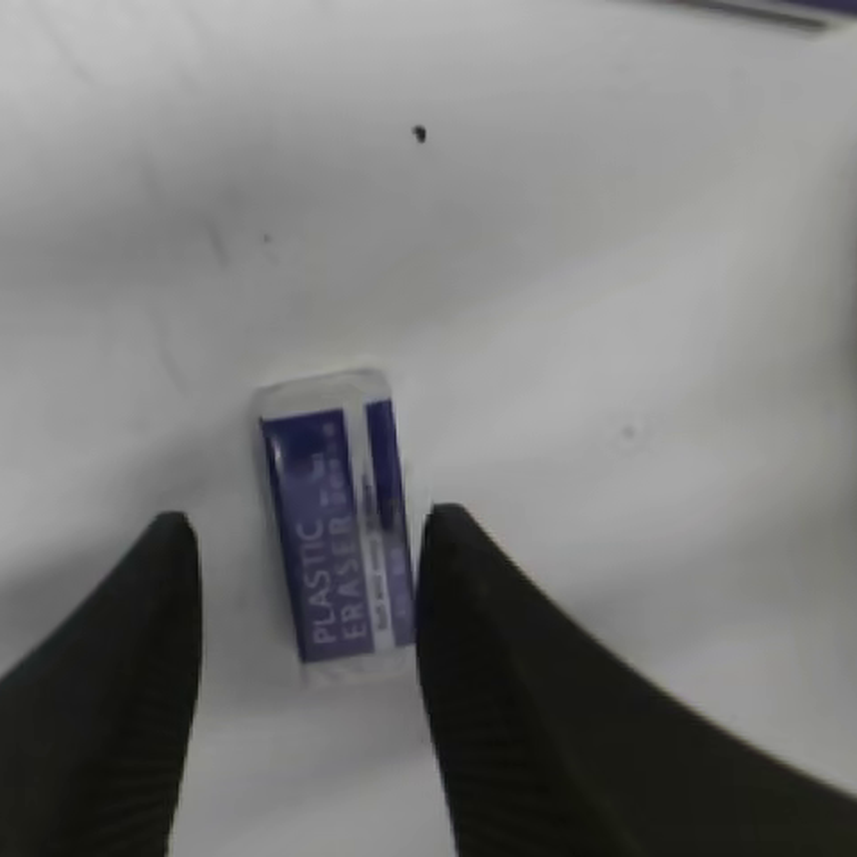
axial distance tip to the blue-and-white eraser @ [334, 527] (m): 0.010
